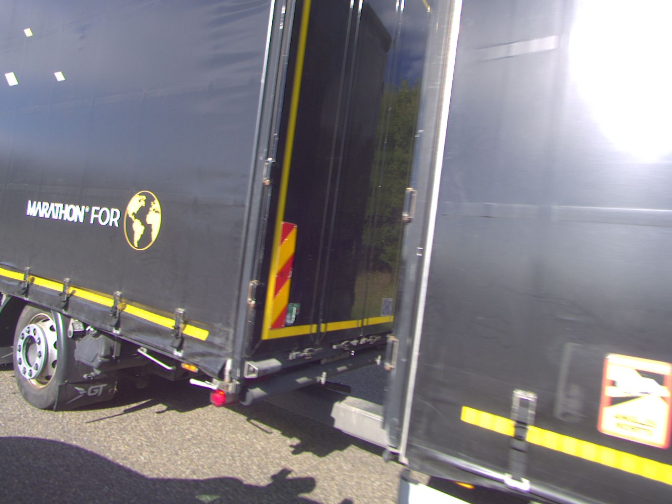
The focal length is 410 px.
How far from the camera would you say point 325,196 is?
2.36 m

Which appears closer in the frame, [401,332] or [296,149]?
[296,149]

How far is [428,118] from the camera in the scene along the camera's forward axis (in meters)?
1.62

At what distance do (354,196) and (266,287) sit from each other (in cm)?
84

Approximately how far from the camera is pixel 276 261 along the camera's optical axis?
2.12 m

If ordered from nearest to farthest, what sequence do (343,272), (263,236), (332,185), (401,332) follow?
1. (263,236)
2. (332,185)
3. (343,272)
4. (401,332)

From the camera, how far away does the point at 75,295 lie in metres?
3.02

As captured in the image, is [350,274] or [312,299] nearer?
[312,299]

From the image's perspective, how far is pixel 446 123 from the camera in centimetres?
166

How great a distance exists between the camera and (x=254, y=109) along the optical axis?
2.18 meters

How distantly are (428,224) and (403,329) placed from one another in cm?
216

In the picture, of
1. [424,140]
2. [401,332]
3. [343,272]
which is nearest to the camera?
[424,140]

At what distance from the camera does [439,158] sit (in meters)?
1.66

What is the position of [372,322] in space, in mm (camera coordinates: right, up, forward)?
(287, -538, 3277)

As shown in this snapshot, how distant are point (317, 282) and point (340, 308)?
1.01ft

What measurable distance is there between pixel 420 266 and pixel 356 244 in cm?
113

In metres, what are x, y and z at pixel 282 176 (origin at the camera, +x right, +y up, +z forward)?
(-0.24, 0.33, 1.90)

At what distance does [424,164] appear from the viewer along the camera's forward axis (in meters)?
1.65

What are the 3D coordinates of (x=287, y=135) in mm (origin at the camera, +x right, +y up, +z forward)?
(-259, 598, 2221)

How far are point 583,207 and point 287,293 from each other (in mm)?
1484

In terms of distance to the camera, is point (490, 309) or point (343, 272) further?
point (343, 272)

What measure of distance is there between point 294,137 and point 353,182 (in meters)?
0.53

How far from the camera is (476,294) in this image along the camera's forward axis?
1.50m
